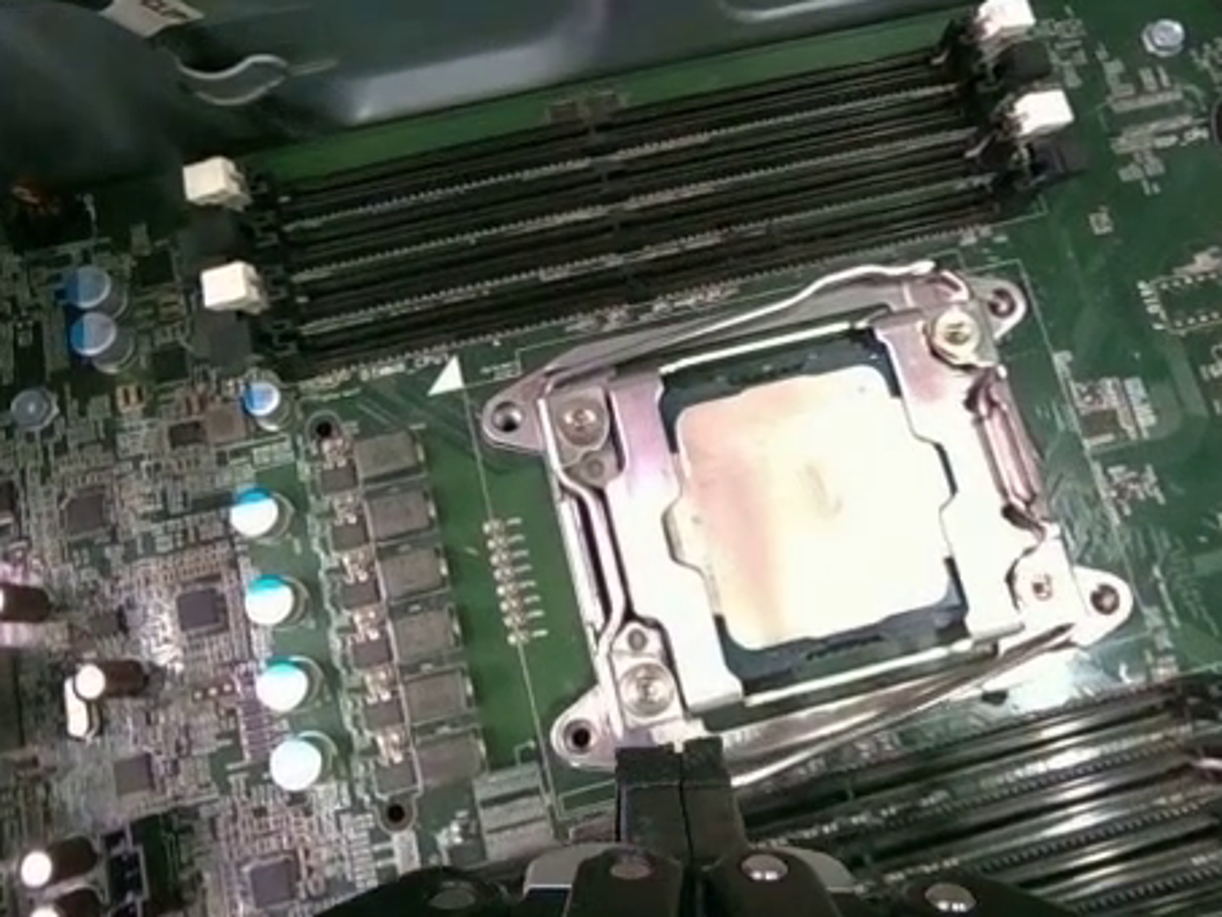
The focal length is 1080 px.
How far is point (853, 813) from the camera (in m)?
0.175
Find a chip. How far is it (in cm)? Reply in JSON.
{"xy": [395, 513], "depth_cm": 18.1}
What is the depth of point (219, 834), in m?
0.173
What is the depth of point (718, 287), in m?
0.200
